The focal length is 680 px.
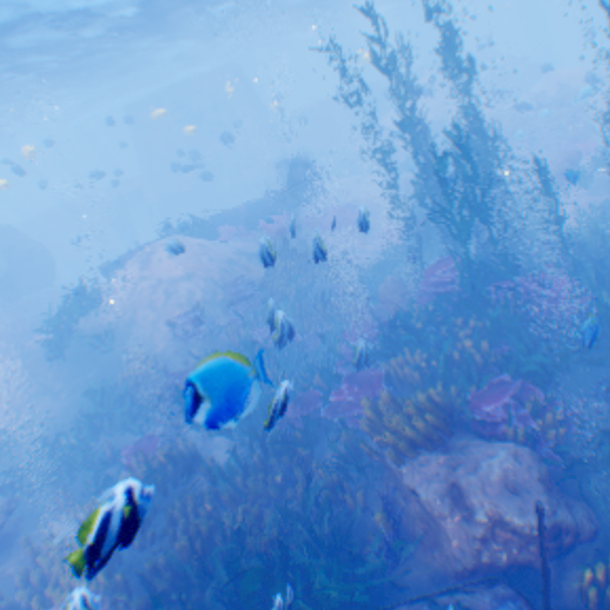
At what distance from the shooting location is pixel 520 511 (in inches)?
350

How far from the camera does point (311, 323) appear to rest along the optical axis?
20.0 meters

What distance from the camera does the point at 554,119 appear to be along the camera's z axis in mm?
30567

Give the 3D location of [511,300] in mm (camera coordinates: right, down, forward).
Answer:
(4218, -175, 13868)

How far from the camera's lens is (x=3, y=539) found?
14.3 meters

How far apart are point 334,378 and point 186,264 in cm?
861

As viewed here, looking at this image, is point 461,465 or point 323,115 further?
point 323,115

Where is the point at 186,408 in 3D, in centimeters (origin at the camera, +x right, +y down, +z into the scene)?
(-71, 59, 421)

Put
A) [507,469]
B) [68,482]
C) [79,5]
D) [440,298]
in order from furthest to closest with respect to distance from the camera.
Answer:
[79,5] > [68,482] > [440,298] > [507,469]

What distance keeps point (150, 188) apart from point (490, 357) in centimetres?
3810

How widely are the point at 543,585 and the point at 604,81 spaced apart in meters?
32.8

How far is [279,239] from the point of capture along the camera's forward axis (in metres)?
27.0

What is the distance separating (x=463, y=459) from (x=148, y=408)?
9.97m

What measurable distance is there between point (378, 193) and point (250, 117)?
18.0 m

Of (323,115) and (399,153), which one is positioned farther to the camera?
(323,115)

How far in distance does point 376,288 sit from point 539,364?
28.1 ft

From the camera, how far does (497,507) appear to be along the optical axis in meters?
9.00

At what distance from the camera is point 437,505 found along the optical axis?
9439mm

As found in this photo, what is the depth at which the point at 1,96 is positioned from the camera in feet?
121

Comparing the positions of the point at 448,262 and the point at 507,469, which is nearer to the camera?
the point at 507,469

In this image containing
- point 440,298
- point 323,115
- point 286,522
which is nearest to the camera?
point 286,522

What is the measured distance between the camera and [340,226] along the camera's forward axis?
28.8 meters

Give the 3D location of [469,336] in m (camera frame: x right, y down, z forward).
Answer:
(3.30, 0.54, 13.73)
